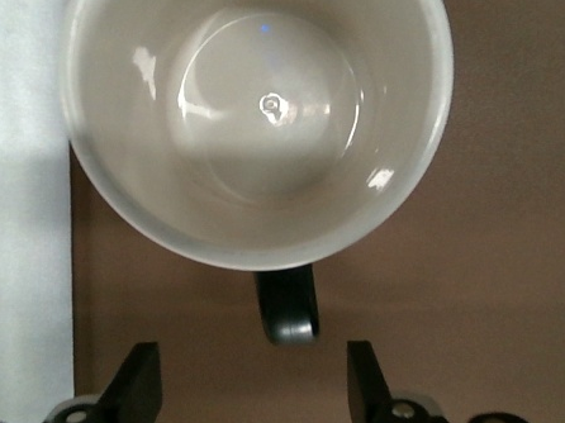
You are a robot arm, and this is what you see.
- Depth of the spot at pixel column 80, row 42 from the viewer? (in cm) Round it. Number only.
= 13
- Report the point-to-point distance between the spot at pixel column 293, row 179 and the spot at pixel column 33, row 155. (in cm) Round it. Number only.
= 10
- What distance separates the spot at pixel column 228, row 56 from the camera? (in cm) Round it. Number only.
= 18
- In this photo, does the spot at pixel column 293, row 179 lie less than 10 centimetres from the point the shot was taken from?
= no
